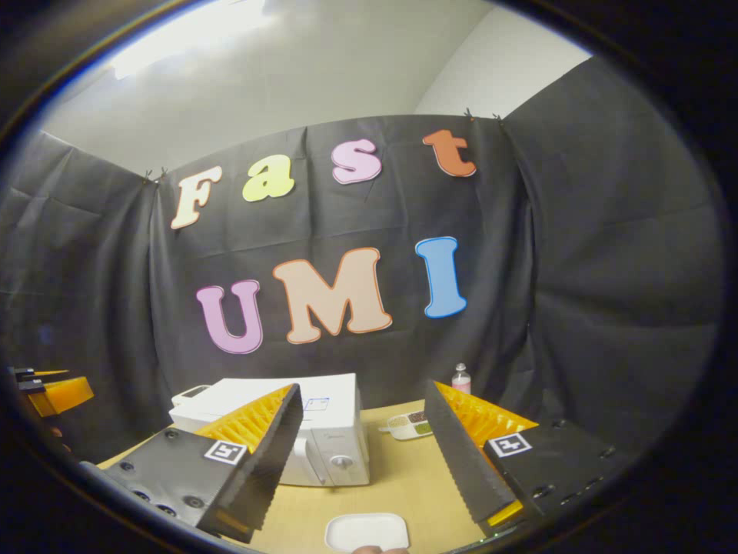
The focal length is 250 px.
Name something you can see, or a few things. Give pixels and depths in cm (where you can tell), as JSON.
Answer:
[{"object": "white dish", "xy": [367, 531]}, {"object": "food tray", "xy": [410, 424], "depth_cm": 63.3}]

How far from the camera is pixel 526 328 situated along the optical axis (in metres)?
0.857

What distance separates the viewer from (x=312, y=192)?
2.830ft

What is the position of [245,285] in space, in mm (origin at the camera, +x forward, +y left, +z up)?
(785, 431, -34)

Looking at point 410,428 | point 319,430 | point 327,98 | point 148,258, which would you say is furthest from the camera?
point 327,98

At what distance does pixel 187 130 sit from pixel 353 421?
8.081 ft

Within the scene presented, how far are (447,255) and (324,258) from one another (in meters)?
0.442

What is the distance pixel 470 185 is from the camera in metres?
0.884

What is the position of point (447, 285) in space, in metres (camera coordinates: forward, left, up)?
(0.858, -0.283, -0.032)

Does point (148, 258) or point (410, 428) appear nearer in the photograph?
point (410, 428)

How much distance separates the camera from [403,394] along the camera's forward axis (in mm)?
829

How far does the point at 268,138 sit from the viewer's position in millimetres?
879

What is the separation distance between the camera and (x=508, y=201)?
846 mm

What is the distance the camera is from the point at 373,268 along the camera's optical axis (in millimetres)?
854

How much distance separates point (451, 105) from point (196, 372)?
7.928 feet

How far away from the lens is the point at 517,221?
33.85 inches

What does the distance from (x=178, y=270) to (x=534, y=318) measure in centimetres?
145.6

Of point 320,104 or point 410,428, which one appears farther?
point 320,104
